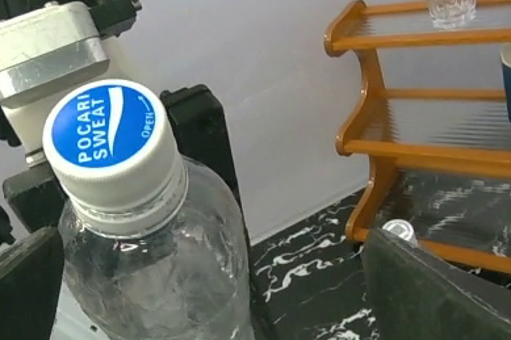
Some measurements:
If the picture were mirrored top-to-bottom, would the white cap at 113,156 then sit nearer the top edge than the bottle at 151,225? no
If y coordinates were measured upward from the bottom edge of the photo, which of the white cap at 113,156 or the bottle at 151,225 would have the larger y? the white cap
